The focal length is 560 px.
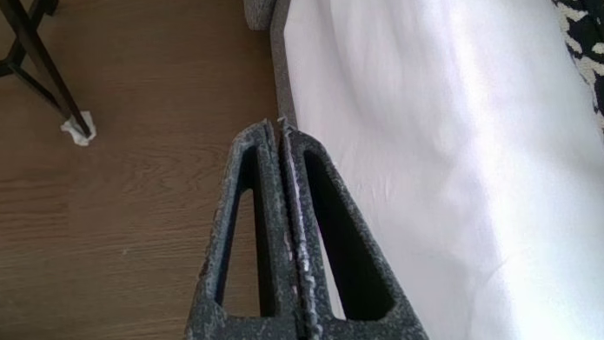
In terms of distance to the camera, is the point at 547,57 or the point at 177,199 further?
the point at 177,199

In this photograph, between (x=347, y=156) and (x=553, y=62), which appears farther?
(x=347, y=156)

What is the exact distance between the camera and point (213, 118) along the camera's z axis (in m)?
0.779

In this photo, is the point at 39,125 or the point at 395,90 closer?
the point at 395,90

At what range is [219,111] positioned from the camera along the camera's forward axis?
78.3cm

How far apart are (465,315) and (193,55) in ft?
2.219

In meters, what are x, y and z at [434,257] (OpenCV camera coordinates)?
(0.047, 0.032, 0.216)

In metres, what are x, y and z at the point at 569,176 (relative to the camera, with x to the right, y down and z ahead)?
(0.080, 0.002, 0.183)

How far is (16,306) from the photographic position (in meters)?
0.680

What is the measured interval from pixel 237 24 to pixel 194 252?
0.342 meters

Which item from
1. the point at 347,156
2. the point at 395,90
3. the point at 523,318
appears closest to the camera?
the point at 523,318

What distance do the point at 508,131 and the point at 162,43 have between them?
688mm

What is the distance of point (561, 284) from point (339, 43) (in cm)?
18.2

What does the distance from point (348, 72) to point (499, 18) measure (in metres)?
0.108

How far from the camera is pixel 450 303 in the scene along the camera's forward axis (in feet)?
0.667

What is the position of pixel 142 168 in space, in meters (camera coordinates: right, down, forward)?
(-0.221, -0.003, 0.746)

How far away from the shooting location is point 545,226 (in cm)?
17.9

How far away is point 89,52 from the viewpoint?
2.553ft

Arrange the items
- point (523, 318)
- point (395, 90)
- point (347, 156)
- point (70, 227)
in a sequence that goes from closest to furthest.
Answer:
point (523, 318), point (395, 90), point (347, 156), point (70, 227)

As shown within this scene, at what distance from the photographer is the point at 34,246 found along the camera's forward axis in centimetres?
70.0

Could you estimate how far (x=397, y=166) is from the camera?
0.806 feet

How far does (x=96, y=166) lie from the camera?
73.8 cm

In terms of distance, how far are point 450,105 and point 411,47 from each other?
1.36 inches
